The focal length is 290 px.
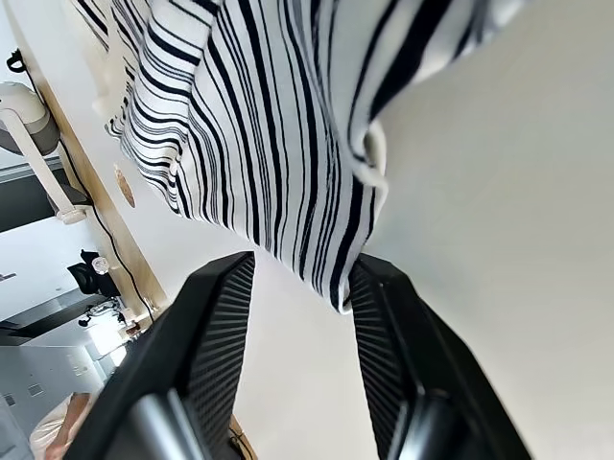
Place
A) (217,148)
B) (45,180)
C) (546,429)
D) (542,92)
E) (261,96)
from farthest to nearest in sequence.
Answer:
1. (45,180)
2. (217,148)
3. (261,96)
4. (546,429)
5. (542,92)

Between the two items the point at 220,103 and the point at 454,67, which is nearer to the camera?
the point at 454,67

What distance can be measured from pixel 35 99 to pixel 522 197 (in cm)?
79.6

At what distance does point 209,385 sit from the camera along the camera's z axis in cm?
6.4

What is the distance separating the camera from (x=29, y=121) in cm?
53.8

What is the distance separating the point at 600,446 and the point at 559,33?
0.08m

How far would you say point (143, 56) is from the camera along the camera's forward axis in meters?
0.10

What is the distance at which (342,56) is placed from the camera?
0.06m

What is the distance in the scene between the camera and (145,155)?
14.7 centimetres

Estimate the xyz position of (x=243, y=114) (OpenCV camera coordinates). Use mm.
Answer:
(-23, -46, 100)

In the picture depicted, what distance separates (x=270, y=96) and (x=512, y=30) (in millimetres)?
63

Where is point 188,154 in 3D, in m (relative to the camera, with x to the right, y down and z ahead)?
(-0.056, -0.043, 0.136)

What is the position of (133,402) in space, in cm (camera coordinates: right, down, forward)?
(-3.1, 2.8, 5.1)

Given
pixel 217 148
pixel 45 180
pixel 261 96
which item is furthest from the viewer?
pixel 45 180

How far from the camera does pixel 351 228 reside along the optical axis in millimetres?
84

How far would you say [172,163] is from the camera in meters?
0.15

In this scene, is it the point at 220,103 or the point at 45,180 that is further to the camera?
the point at 45,180

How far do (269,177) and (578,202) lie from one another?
0.275 feet

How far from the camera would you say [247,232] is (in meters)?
0.13

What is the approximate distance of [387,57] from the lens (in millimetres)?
51

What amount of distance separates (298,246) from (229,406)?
5.4 centimetres

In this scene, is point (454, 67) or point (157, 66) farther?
point (157, 66)

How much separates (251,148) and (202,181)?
4.6 cm
